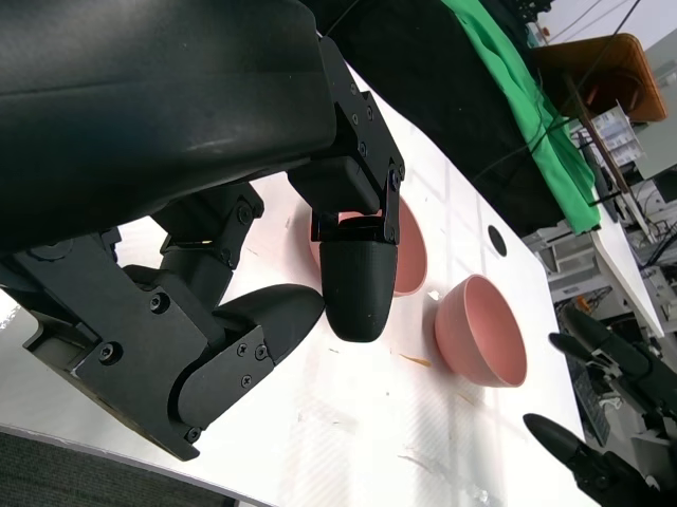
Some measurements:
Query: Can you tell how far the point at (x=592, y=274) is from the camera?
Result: 141.0cm
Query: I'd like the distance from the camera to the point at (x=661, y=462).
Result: 25.9cm
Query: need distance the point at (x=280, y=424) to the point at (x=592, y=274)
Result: 144.5cm
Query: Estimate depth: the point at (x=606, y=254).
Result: 121.9cm
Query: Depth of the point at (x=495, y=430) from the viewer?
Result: 45.0cm
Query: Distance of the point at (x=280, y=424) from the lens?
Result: 26.7cm
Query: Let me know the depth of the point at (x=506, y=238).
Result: 73.8cm
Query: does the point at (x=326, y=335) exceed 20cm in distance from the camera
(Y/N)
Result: Y
